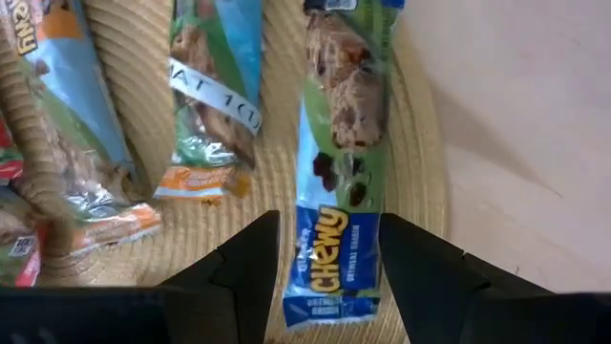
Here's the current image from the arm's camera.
end effector advance needed to reach the blue-green Chewy bar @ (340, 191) (metres):
0.013
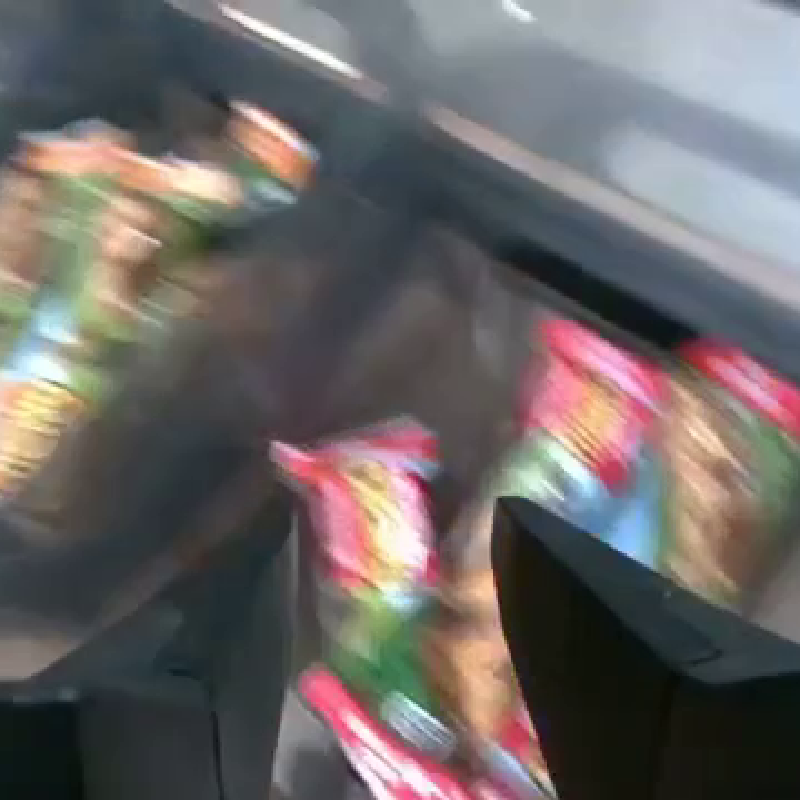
end effector advance needed to reach the red bar @ (370, 545) (metres):
0.064
